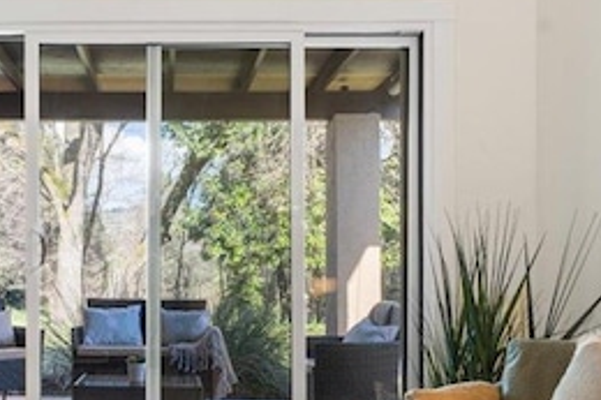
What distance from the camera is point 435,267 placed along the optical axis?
3.31m

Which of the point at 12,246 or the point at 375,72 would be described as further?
the point at 12,246

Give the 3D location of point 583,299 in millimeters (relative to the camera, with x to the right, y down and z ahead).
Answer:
(1080, 409, 3047)

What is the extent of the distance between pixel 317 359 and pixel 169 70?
1.47 m

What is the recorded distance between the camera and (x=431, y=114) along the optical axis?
3.38m

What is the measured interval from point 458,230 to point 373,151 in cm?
52

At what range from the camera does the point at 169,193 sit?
3.14 meters

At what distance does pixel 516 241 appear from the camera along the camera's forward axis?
3.35 m

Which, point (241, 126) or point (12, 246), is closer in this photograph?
point (241, 126)

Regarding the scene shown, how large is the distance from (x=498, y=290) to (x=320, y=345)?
2.58 feet

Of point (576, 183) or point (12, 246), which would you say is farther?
point (12, 246)

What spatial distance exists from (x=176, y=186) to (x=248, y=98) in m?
0.52

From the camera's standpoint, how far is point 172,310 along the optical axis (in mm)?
3087

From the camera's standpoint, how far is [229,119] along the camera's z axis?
322 centimetres

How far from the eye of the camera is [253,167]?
3.22m

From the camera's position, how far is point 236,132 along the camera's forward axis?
3.21 m

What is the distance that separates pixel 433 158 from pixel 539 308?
795 millimetres

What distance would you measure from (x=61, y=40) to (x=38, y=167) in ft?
1.87

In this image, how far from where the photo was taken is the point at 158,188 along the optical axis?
3124 millimetres

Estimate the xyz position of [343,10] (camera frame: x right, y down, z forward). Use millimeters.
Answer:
(155, -813, 3267)

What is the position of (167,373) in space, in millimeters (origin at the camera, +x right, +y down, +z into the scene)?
(-598, 784, 3058)
